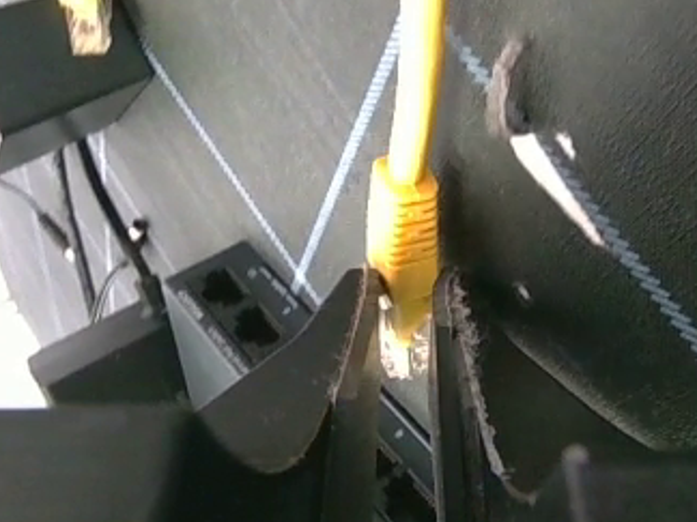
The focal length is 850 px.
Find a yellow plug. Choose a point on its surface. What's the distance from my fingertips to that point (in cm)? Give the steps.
Where the fingertips would meet: at (406, 294), depth ~ 14.9 cm
Yellow plug: at (403, 209), depth ~ 13.3 cm
Ahead = object depth - fingertip depth = 13.3 - 14.9 = -1.6 cm
Right of the fingertips ~ 0.0 cm
Down from the fingertips ~ -1.5 cm
Distance = sqrt(ahead**2 + right**2 + down**2) = sqrt((-1.6)**2 + 0.0**2 + (-1.5)**2) = 2.2 cm
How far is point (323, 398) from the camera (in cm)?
8.8
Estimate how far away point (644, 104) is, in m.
0.099
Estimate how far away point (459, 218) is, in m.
0.141
